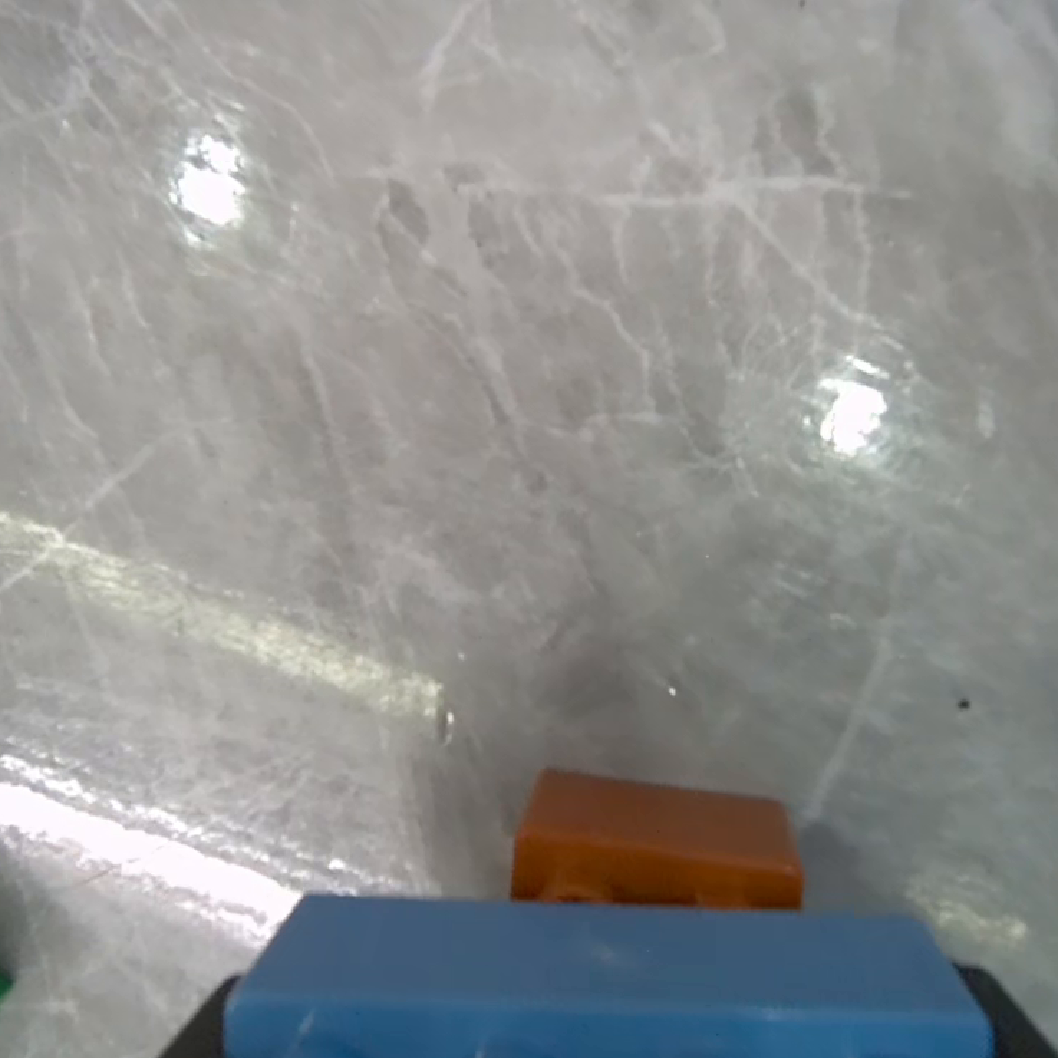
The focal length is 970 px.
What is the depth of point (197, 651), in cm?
12.8
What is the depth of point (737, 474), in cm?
12.2
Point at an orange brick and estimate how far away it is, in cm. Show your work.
Location: (640, 843)
Endpoints: (518, 834), (796, 846)
Size in pixels = √((796 − 518)² + (846 − 834)²) = 278 px
Actual size ≈ 3.2 cm
Depth = focal length × actual size ÷ size in pixels = 970 × 3.2 ÷ 278 = 11.2 cm
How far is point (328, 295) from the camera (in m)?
0.12
